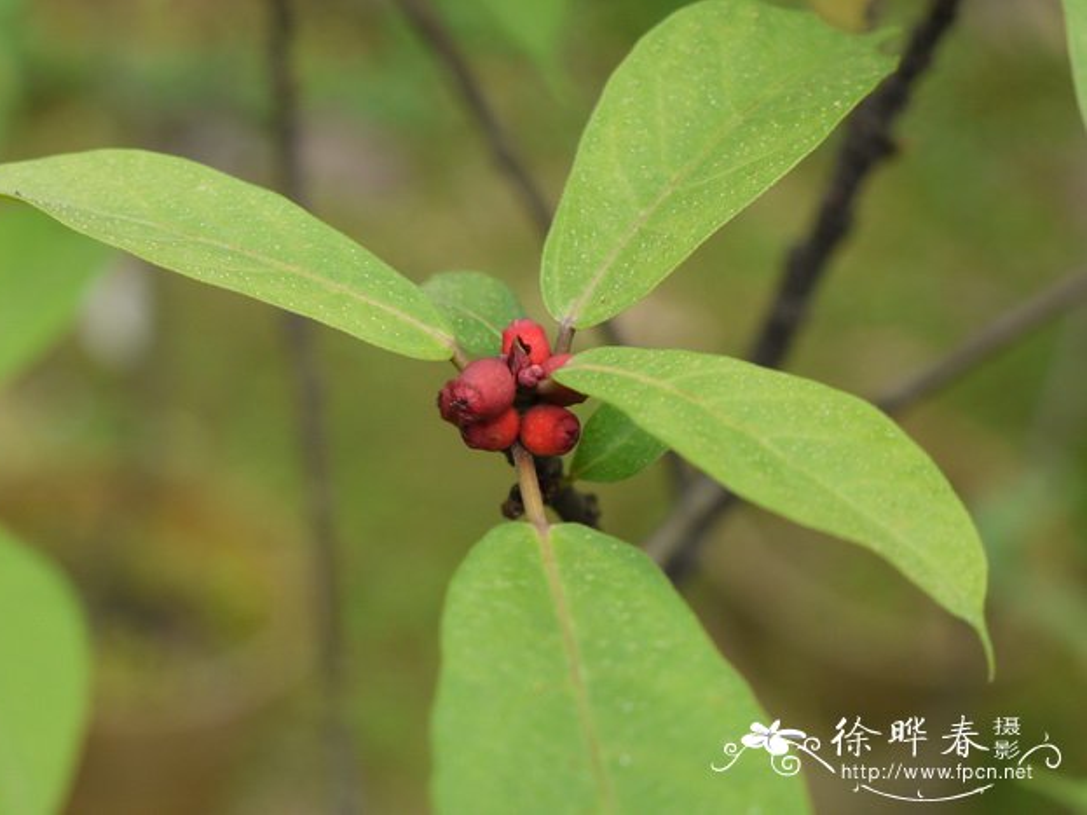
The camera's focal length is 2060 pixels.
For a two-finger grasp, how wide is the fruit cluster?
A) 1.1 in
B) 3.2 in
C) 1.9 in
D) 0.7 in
D
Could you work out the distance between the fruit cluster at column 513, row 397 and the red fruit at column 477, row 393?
0.3 in
